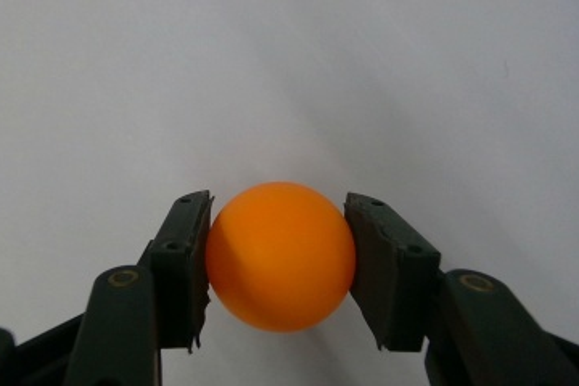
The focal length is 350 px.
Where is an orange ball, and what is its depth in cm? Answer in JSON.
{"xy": [279, 253], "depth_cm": 7.8}
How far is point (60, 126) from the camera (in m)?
0.16
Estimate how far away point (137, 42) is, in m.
0.17
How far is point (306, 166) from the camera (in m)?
0.15
